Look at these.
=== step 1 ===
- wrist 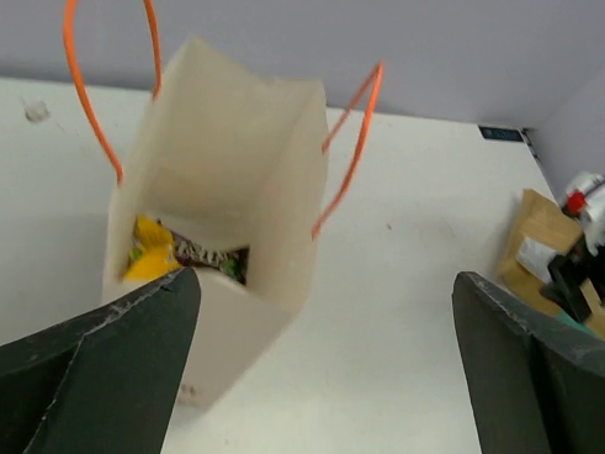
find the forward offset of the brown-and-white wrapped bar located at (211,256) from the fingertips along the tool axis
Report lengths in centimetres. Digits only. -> 21.9
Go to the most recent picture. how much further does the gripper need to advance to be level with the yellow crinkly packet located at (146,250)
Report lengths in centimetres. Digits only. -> 19.9
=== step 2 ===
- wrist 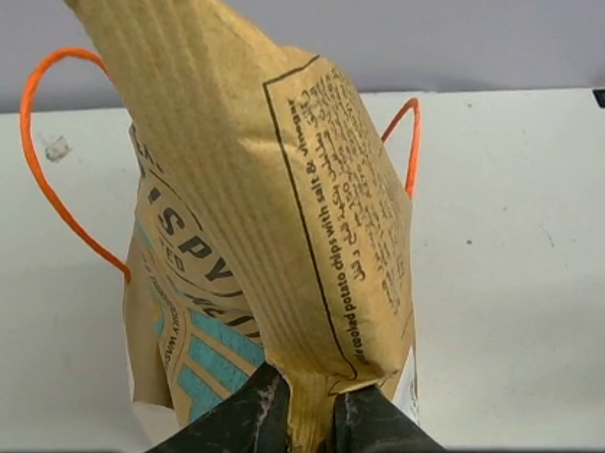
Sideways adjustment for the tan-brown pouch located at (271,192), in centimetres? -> left 0.7
